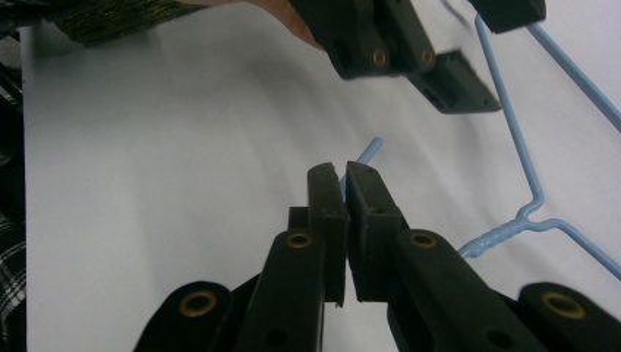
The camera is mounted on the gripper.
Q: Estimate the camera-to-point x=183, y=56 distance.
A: 0.240 m
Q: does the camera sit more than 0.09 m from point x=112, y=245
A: yes
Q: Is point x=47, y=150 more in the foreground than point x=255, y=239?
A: no
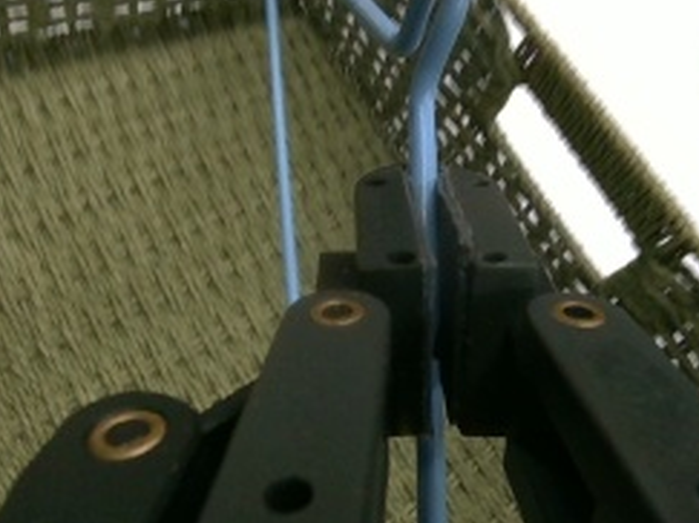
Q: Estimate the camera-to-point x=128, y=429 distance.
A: 0.065 m
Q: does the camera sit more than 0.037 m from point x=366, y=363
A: yes
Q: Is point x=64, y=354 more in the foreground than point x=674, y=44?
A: yes
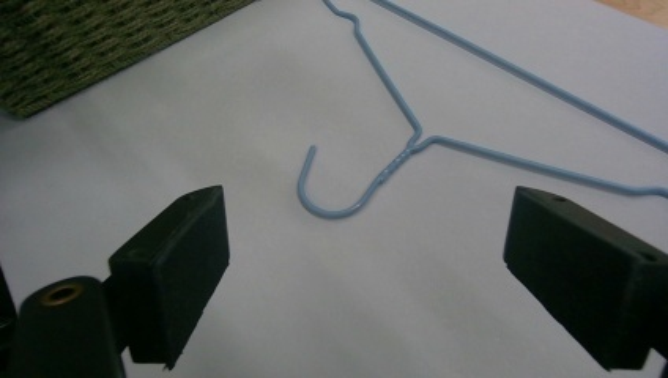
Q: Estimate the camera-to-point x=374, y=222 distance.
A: 0.220 m
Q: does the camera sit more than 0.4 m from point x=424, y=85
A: no
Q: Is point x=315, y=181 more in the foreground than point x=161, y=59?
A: yes
